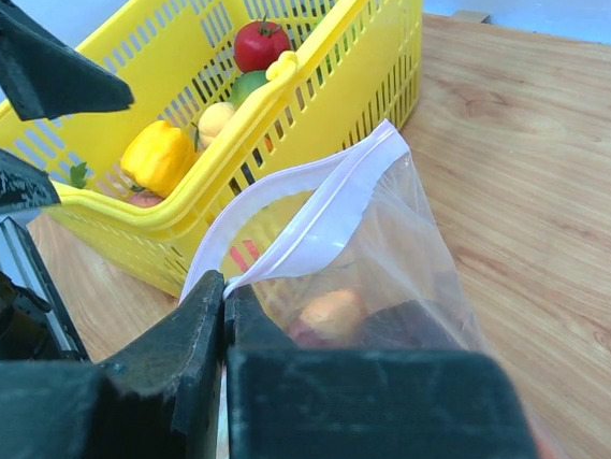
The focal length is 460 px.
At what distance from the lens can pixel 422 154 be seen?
57.0 centimetres

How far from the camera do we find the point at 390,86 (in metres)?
0.500

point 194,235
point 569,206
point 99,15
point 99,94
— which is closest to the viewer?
point 99,94

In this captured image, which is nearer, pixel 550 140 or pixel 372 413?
pixel 372 413

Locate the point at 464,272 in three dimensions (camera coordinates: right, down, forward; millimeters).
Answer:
(148, 41, 458)

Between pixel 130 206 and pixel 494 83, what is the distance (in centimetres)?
51.5

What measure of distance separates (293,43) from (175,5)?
6.47 inches

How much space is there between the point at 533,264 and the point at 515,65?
30.8 cm

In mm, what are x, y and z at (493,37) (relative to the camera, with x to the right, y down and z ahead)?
(258, -268, 675)

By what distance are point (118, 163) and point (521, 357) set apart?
47.0 cm

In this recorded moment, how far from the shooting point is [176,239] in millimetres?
273

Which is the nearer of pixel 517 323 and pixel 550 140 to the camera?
pixel 517 323

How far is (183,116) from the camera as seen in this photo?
618 millimetres

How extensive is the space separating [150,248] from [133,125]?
0.276 metres

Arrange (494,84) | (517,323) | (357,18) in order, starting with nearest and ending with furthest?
(357,18) < (517,323) < (494,84)

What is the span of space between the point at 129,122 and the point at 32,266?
0.278m

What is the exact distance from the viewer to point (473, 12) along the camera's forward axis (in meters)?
0.727

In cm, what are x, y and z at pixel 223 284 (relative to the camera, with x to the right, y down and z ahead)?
(-2.4, 1.6, 13.3)

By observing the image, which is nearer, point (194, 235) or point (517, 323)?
point (194, 235)

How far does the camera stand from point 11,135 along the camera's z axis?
0.429 m

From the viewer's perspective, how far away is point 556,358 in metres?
0.392

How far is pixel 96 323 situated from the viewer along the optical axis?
0.538 metres

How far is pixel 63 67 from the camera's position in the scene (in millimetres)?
232
